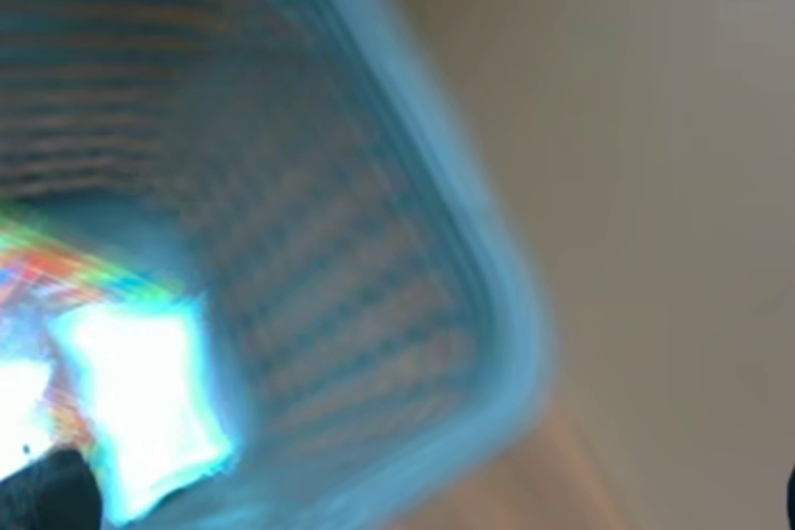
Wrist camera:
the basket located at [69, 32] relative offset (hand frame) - left 196 mm / up 18 mm / forward 286 mm
